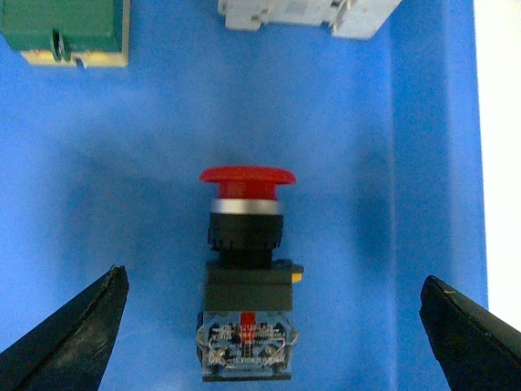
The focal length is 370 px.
**Question:** What lateral correction lines the TCP up with the button at pixel <246, 277>? Use inches. Count left as positive.
**Answer:** +0.2

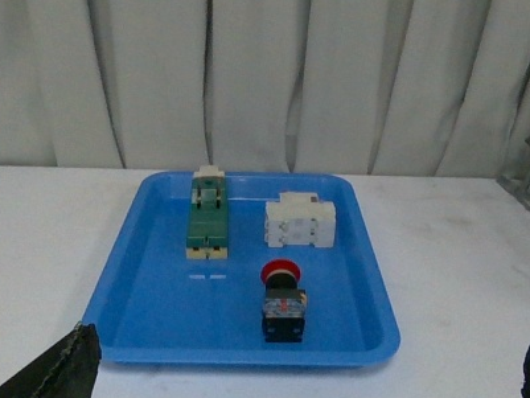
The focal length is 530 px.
**Question:** What lateral correction lines the TCP up with the flat blue plastic tray at pixel <164, 295>? Use inches. Count left as positive.
**Answer:** +3.8

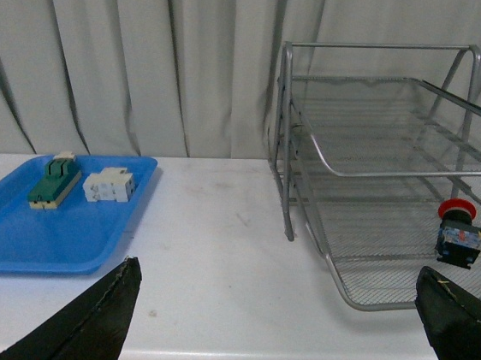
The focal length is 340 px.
**Question:** What lateral correction lines the TCP up with the button at pixel <460, 232>? Use inches. Count left as positive.
**Answer:** -8.0

